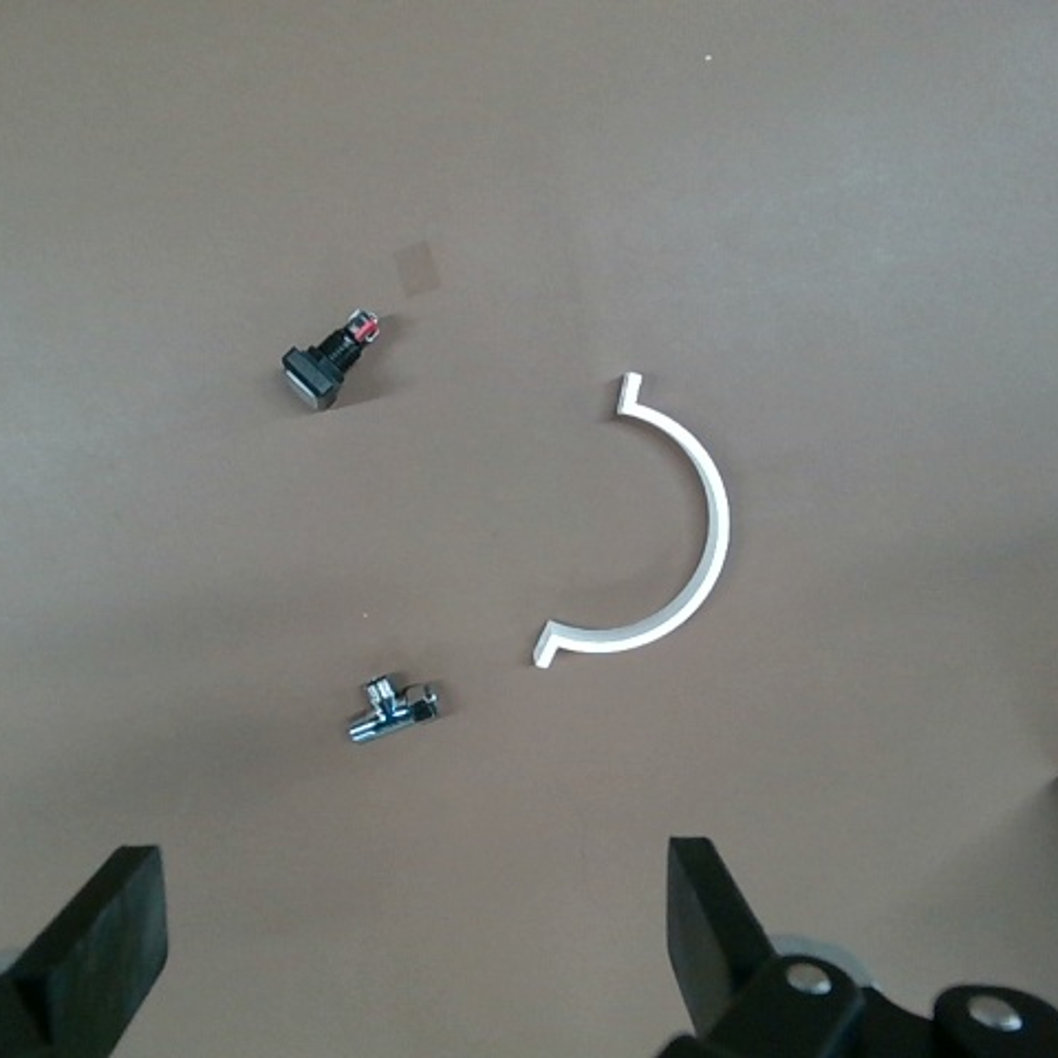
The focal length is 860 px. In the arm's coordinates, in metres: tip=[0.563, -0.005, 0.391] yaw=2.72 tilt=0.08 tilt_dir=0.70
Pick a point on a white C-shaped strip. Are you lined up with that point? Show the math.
White C-shaped strip: pixel (558, 638)
Spot straight below the gripper: (479, 537)
Error right in the picture ≈ 0.051 m
Error up in the picture ≈ -0.064 m
Picture right, in the arm's axes = (cos(yaw), sin(yaw)) = (cos(2.72), sin(2.72)) = (-0.912, 0.409)
Picture up, in the arm's axes = (-sin(yaw), cos(yaw)) = (-0.409, -0.912)
Move = error right × picture right + error up × picture up = 0.051 × (-0.912, 0.409) + (-0.064) × (-0.409, -0.912) = (-0.020, 0.079) m
Goal = tip + move = (0.563, -0.005) + (-0.020, 0.079) = (0.543, 0.074) m
Length of the move = √((-0.020)² + 0.079²) = 0.081 m
Lined up (within 0.02 m)? 0.081 ≥ 0.02, so no
